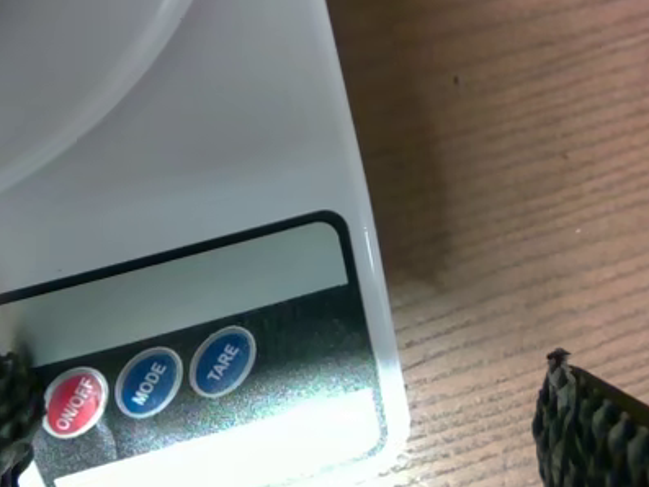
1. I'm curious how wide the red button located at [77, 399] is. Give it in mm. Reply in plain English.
The real width of the red button located at [77, 399] is roughly 11 mm.
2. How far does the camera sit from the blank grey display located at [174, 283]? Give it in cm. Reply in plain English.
The camera is separated from the blank grey display located at [174, 283] by 9.6 cm.
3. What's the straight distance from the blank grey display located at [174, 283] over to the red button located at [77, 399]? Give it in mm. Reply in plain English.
Straight-line distance, the blank grey display located at [174, 283] to the red button located at [77, 399]: 29 mm.
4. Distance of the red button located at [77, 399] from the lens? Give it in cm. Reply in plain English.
The red button located at [77, 399] lies at roughly 9.8 cm from the camera.
